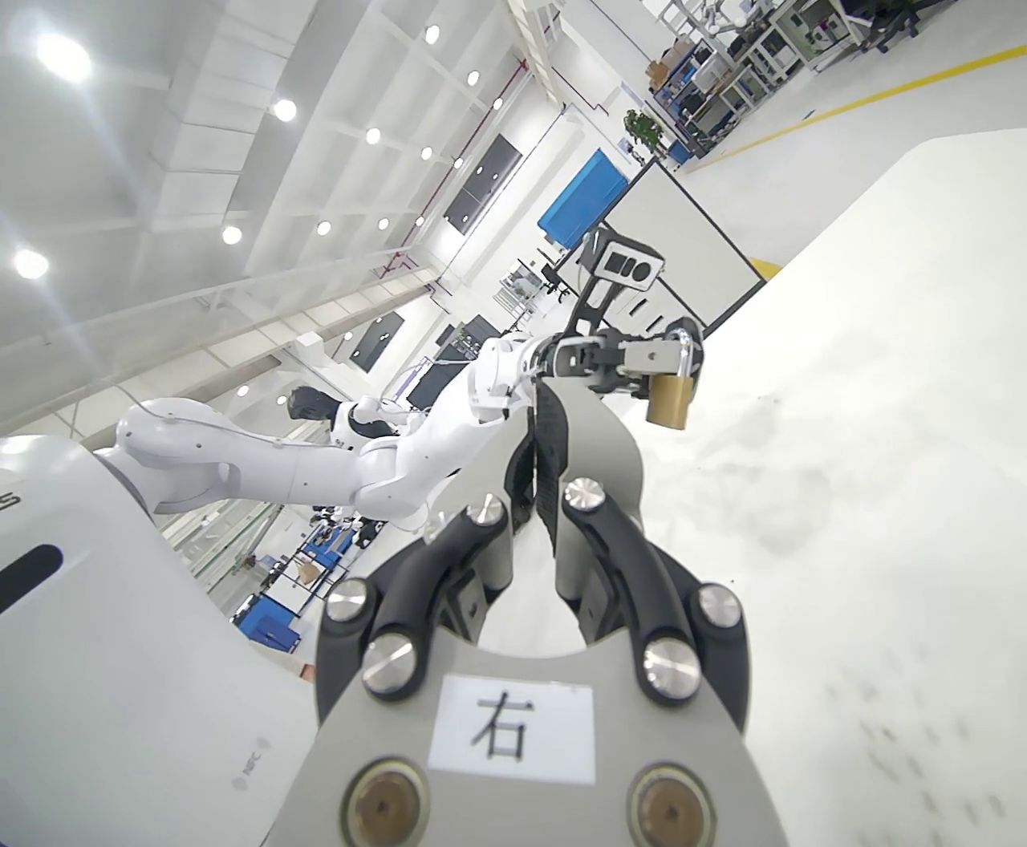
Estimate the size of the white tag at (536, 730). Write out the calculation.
Real span ≈ 2.3 cm
Edge pixels: (435, 723), (594, 735)
Span in pixels = sqrt((594 - 435)^2 + (735 - 723)^2) = 159 px
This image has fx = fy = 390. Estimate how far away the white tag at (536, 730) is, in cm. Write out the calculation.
Distance from the camera = focal length * real span / span in pixels = 390 * 2.3 / 159 = 5.6 cm
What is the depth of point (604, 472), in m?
0.092
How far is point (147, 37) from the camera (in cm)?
191.8
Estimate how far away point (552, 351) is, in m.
0.341
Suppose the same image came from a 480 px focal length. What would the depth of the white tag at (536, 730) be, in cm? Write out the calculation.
Distance from the camera = focal length * real span / span in pixels = 480 * 2.3 / 159 = 6.9 cm
